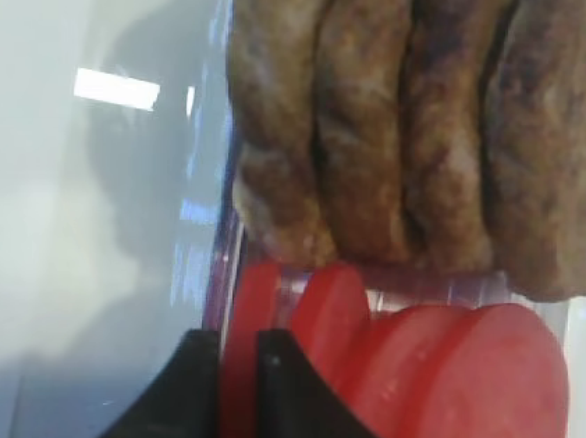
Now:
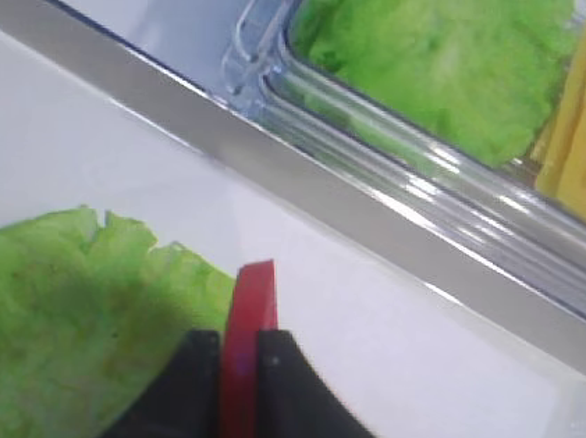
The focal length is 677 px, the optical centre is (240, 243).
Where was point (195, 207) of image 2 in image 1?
out of view
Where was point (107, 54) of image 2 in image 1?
out of view
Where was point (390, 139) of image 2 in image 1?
out of view
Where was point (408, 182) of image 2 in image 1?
out of view
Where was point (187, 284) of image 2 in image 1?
out of view
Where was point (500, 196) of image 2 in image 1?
out of view
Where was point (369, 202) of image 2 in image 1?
out of view
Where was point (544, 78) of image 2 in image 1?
out of view
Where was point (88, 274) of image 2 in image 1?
out of view
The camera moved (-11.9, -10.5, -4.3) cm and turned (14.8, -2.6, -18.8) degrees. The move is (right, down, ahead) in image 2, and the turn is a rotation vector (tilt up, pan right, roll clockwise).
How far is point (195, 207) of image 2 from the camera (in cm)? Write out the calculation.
Same point in image 1: out of view, so can't triangulate
Depth ~ 23.6 cm
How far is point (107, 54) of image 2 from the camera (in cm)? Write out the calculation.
Same point in image 1: out of view, so can't triangulate
Depth ~ 21.9 cm
